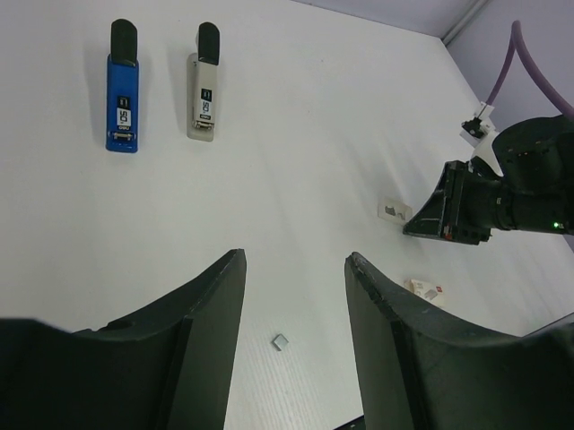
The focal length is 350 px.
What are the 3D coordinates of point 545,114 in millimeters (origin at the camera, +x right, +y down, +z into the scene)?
(556, -222, 758)

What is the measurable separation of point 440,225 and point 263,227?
0.219 meters

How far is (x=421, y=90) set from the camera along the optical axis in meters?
0.734

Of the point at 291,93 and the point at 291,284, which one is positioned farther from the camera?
the point at 291,93

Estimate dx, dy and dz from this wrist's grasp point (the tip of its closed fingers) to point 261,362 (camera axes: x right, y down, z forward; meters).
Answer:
(-0.031, 0.126, 0.197)

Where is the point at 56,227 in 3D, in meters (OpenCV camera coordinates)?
(-0.220, 0.011, 0.324)

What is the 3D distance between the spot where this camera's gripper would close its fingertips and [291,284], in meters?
0.257

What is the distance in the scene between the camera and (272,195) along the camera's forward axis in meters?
0.445

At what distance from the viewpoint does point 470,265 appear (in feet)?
1.788

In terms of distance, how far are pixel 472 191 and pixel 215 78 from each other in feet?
1.110

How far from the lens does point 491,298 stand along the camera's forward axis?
530mm

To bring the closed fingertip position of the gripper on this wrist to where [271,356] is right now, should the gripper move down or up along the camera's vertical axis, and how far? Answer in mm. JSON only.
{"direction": "down", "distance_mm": 123}

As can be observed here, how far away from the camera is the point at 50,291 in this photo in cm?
29.9

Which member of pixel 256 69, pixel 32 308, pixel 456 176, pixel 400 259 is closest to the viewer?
pixel 32 308

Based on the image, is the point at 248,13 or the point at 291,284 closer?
the point at 291,284

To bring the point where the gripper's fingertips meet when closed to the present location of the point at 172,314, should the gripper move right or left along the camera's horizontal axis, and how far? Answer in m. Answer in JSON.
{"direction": "left", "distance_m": 0.029}

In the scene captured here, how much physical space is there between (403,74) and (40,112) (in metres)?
0.648

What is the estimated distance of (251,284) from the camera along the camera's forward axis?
1.244 ft

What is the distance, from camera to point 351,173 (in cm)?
52.6

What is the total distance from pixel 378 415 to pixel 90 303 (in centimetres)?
29.7

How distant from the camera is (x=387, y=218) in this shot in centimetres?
51.4

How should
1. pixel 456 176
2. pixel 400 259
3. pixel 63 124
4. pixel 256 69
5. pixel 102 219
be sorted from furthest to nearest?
pixel 256 69 → pixel 400 259 → pixel 456 176 → pixel 63 124 → pixel 102 219

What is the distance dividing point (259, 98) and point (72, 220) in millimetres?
304

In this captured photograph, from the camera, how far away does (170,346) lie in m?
0.064

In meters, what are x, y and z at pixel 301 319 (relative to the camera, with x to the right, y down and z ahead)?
(0.011, 0.114, 0.385)

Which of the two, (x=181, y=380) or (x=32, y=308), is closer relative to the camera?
(x=181, y=380)

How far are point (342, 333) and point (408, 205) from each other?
246 millimetres
